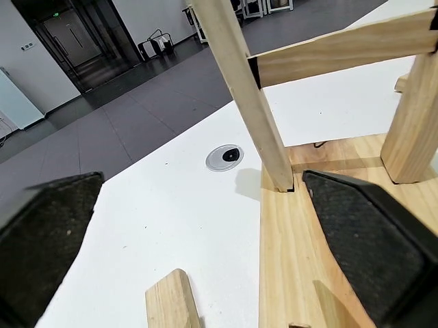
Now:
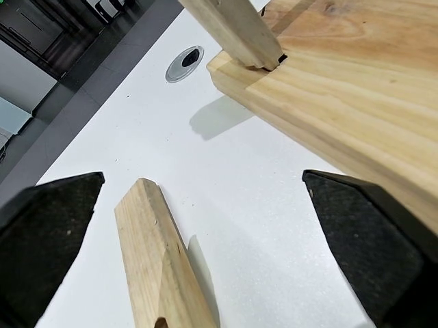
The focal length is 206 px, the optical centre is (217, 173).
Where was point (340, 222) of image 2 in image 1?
on the gripper
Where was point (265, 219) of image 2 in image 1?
out of view
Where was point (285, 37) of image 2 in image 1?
hidden
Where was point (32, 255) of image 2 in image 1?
on the gripper
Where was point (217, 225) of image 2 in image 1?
out of view
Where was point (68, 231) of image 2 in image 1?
on the gripper
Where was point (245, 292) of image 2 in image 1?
out of view
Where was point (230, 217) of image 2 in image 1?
out of view
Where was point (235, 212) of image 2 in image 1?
out of view
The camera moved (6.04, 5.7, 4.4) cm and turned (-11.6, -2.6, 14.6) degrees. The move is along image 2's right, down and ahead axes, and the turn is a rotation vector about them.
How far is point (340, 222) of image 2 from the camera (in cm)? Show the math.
Match in image 1: it moves with the camera, so can't triangulate
Estimated depth ≈ 7.3 cm
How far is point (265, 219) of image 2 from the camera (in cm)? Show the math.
Match in image 1: out of view, so can't triangulate
Estimated depth ≈ 12.7 cm
